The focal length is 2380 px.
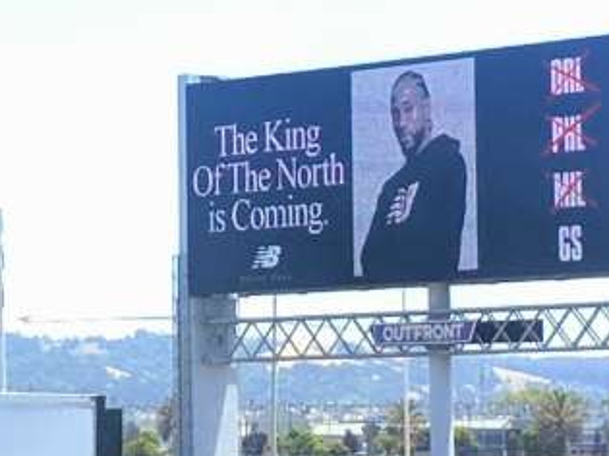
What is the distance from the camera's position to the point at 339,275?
50.6 meters

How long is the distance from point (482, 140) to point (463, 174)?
809 mm

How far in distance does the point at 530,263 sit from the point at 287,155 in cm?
630

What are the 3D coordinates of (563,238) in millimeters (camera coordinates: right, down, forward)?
(5129, 225, 47991)

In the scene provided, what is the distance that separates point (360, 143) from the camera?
50584 mm

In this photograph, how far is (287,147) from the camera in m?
51.6

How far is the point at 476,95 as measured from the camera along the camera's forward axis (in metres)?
49.3

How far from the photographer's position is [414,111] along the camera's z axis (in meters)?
50.2

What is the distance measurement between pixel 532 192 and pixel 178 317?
9.97m

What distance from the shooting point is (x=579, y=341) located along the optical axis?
49.0m

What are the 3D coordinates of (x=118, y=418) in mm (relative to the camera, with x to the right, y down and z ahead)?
(-2172, 2233, 27836)

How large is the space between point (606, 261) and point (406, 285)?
4.53 metres

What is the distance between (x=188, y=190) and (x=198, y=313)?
3090 mm

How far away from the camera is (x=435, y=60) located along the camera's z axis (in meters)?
49.8

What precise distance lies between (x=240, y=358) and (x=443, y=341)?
21.0 ft

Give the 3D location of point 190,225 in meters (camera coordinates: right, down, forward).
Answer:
(-2.53, -0.07, 52.94)

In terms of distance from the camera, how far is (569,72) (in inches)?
1902

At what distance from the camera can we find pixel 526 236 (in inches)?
1907
